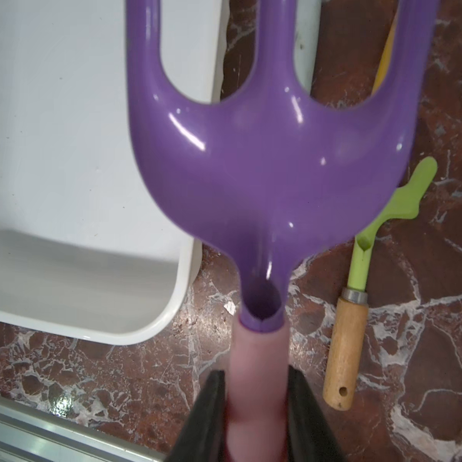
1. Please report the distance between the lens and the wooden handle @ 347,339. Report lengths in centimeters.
19.8
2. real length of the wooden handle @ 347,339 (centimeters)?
7.7
